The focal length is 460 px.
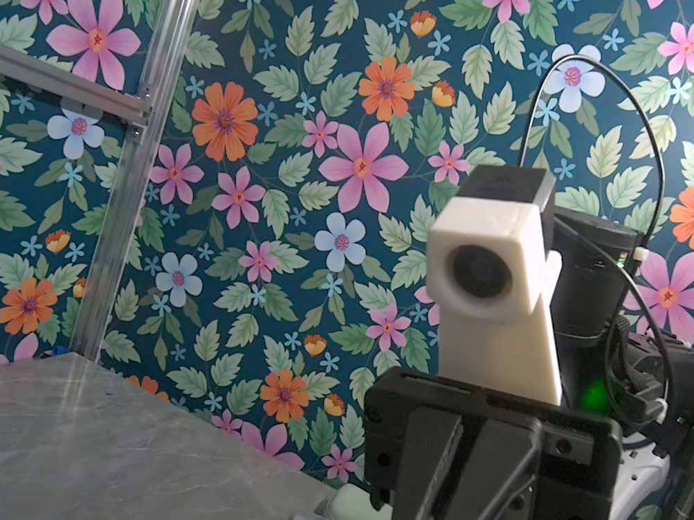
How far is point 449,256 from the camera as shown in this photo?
14.1cm

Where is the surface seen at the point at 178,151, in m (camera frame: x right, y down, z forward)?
(-0.273, -0.165, 0.873)

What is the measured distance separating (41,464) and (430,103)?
671 millimetres

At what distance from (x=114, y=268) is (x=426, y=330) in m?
0.552

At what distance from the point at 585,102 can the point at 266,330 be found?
1.998 ft

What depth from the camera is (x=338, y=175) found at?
2.554 ft

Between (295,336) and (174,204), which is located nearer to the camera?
(295,336)

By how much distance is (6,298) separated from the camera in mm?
783

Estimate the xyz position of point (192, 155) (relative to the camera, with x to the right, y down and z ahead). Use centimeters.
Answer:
(-24.9, -15.8, 86.4)

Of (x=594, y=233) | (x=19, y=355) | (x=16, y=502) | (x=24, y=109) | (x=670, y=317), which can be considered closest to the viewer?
(x=594, y=233)

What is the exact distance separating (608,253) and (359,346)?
23.32 inches

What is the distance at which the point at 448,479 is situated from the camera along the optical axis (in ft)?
0.518

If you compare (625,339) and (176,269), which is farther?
(176,269)

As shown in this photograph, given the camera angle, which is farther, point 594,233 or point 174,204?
point 174,204

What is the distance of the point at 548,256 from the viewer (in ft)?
0.485

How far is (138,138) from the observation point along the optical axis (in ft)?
2.844

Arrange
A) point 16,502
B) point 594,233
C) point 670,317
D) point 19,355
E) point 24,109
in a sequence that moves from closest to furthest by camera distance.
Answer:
point 594,233 < point 16,502 < point 670,317 < point 24,109 < point 19,355

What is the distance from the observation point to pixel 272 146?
815 millimetres

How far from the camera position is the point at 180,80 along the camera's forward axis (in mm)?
868

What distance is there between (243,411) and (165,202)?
14.30 inches

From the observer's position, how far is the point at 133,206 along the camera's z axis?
2.915ft

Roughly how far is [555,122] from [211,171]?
1.845 ft

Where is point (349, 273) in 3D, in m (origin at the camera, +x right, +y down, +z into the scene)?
(0.009, 0.024, 0.778)
